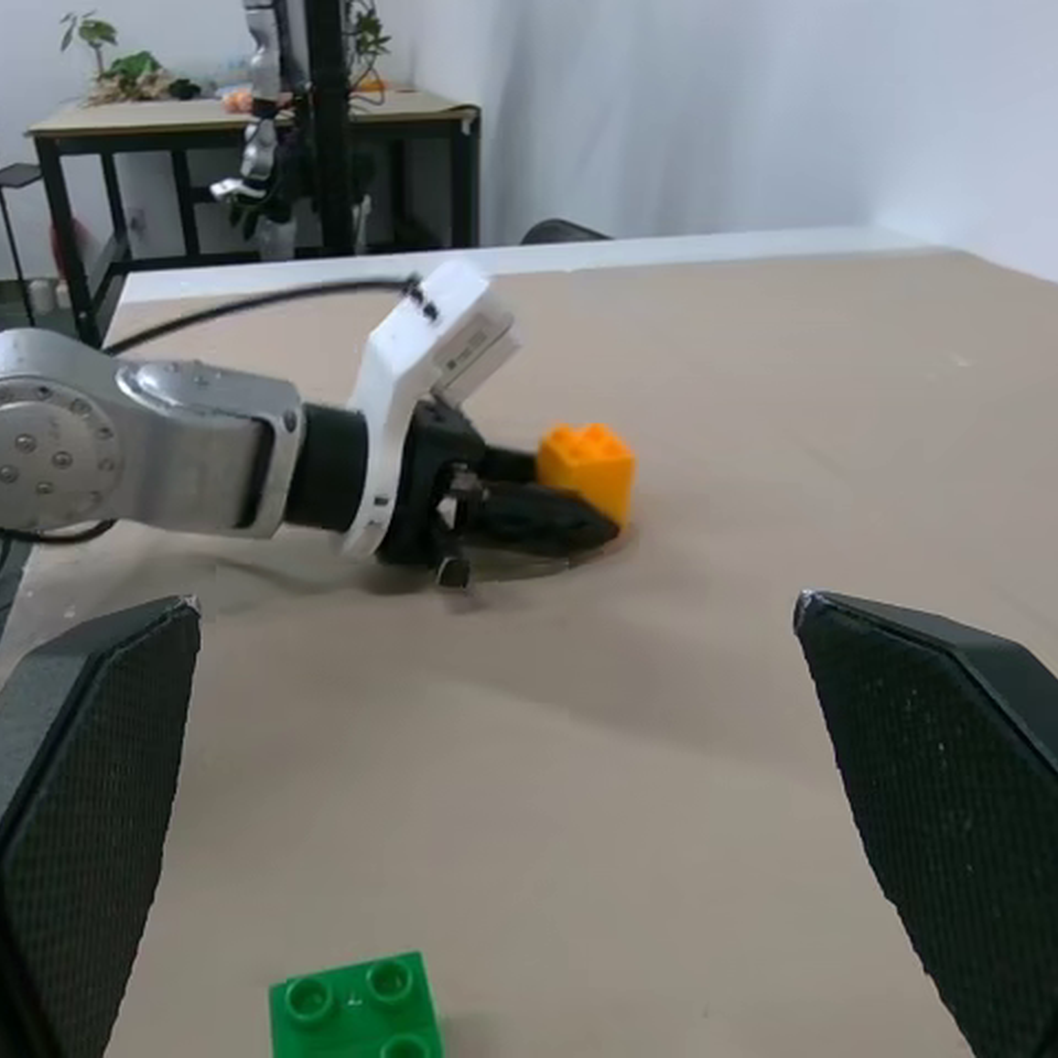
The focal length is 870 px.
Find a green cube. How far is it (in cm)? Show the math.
Location: (355, 1012)
Edge pixels: (270, 1005), (435, 1005)
Apparent span = 435 - 270 = 165 px
Physical span: about 3.2 cm
Depth = focal length * physical span / apparent span = 870 * 3.2 / 165 = 16.9 cm
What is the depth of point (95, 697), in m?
0.071
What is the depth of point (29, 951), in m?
0.060
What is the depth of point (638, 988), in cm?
20.2
